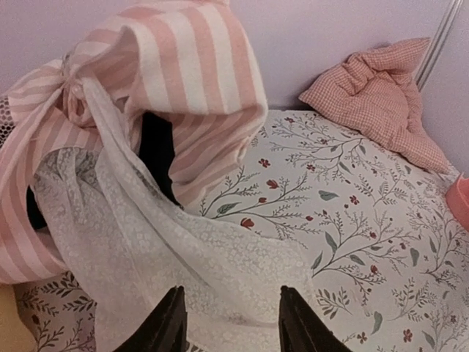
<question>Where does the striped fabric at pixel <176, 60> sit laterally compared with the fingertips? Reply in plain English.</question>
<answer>Relative to the jaws, the side-to-side position of the striped fabric at pixel <176, 60> is 26 millimeters left.</answer>
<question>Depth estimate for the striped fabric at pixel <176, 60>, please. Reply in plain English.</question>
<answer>Looking through the camera, the striped fabric at pixel <176, 60> is about 107 millimeters away.</answer>
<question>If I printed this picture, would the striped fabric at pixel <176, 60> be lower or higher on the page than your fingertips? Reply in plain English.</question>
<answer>In the picture, the striped fabric at pixel <176, 60> appears higher than the fingertips.</answer>
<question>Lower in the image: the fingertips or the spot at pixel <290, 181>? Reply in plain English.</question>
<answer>In the image, the fingertips appear lower than the spot at pixel <290, 181>.</answer>
